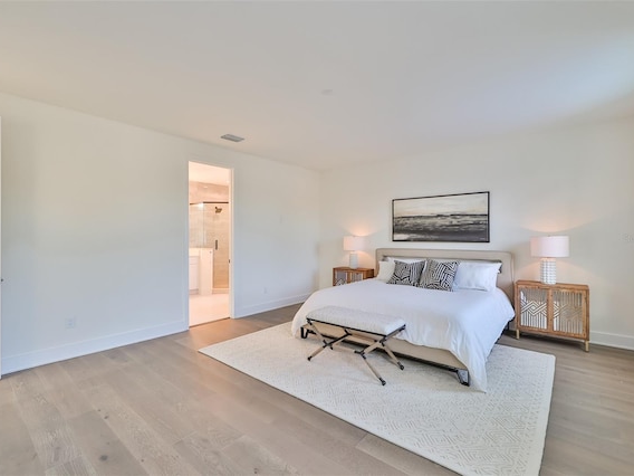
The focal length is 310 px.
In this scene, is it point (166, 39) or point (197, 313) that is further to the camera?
point (197, 313)

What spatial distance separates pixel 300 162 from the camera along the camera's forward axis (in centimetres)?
593

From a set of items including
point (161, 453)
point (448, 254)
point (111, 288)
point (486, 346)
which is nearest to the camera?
point (161, 453)

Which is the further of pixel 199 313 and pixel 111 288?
pixel 199 313

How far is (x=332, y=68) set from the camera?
259cm

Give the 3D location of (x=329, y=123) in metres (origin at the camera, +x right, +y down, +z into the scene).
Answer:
(0.15, -1.41, 3.85)

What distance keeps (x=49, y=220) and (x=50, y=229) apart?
10 cm

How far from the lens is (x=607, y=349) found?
150 inches

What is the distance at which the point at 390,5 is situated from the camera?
189 cm

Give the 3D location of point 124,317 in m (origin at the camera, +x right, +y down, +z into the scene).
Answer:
(-2.41, 0.99, 3.81)

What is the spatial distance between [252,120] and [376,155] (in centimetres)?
252

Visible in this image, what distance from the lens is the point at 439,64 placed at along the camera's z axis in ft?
8.39

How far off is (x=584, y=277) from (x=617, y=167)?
1385mm

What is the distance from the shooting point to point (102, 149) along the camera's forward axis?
142 inches

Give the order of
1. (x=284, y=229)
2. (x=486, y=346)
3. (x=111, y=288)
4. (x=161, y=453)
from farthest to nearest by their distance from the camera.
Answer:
(x=284, y=229)
(x=111, y=288)
(x=486, y=346)
(x=161, y=453)

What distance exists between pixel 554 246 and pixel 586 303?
72cm

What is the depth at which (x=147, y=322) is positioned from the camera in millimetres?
4031

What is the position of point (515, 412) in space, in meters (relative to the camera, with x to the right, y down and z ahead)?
(1.48, 1.31, 2.40)

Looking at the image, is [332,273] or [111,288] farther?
[332,273]

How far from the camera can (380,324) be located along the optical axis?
9.72 feet

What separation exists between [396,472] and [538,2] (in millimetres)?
2868

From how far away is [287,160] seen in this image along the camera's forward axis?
18.8 feet

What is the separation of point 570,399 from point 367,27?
3263mm
